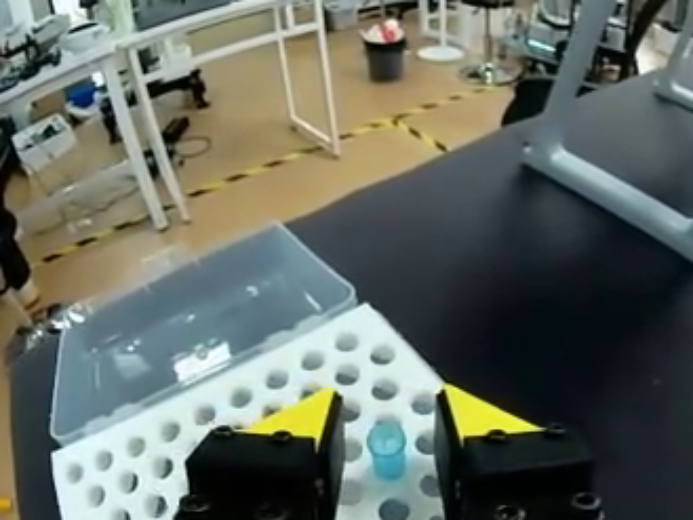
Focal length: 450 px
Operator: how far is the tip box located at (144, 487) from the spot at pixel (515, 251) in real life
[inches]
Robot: 9.1 inches
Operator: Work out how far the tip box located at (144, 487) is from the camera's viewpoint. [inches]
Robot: 4.3 inches
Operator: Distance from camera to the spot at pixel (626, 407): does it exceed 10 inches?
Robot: No
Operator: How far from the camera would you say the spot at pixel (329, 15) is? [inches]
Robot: 144.5 inches
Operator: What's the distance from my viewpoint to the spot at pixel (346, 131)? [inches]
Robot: 83.0 inches
